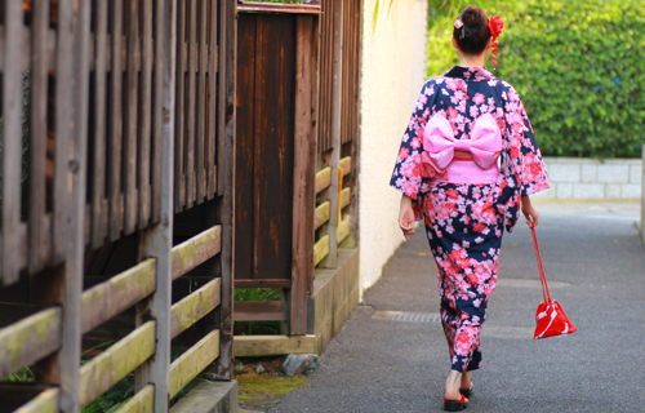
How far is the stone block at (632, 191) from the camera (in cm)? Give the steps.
Edge pixels: (621, 191), (641, 191)
Physical size ≈ 33.5 cm
Apparent size = 641 - 621 = 20 px
Focal length ≈ 1820 px
Distance = focal length * physical size / apparent size = 1820 * 33.5 / 20 = 3048.5 cm
